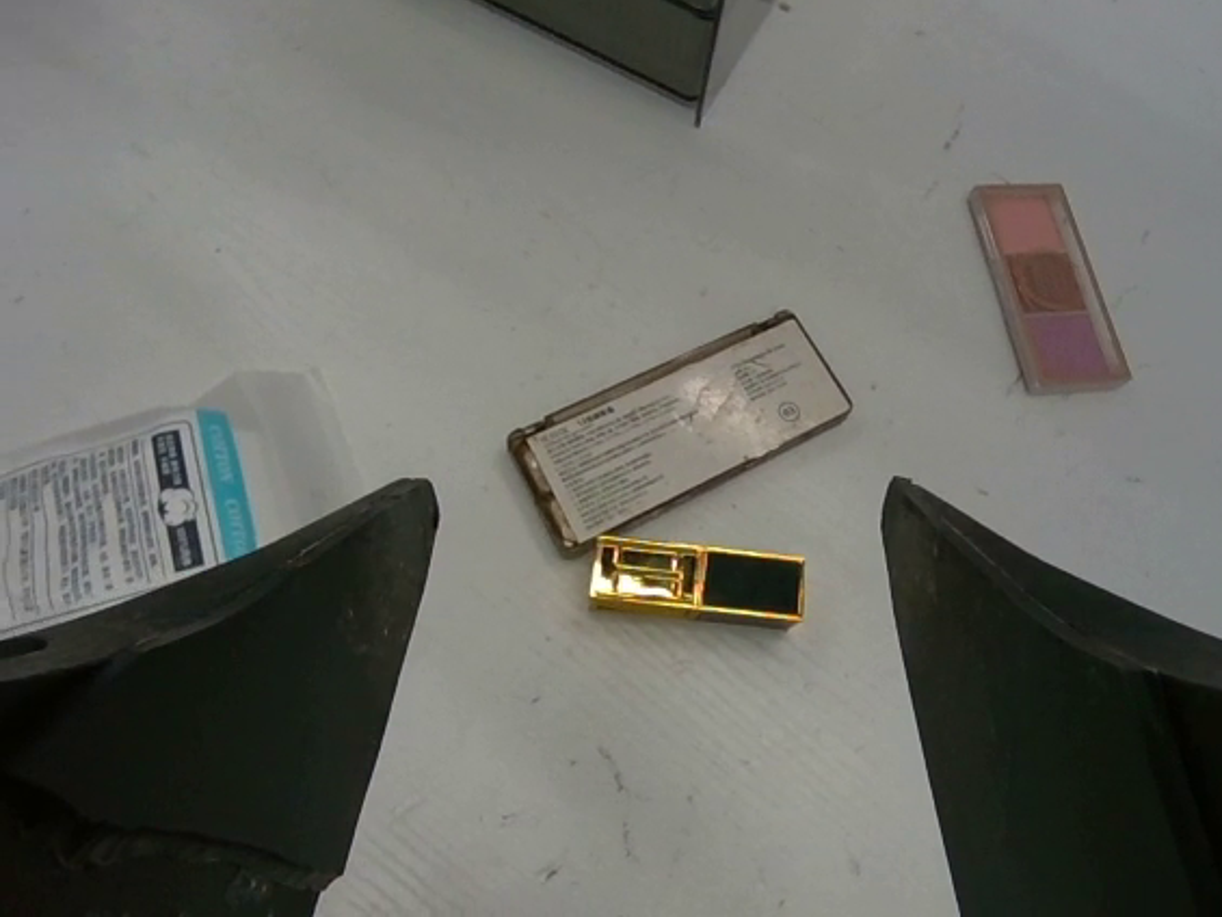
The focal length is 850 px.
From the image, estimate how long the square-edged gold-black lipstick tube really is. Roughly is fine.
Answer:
It comes to about 0.07 m.
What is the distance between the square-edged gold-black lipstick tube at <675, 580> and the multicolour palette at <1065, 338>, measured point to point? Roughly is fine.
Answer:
I'd say 0.21 m.
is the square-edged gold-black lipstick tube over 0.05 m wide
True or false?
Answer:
False
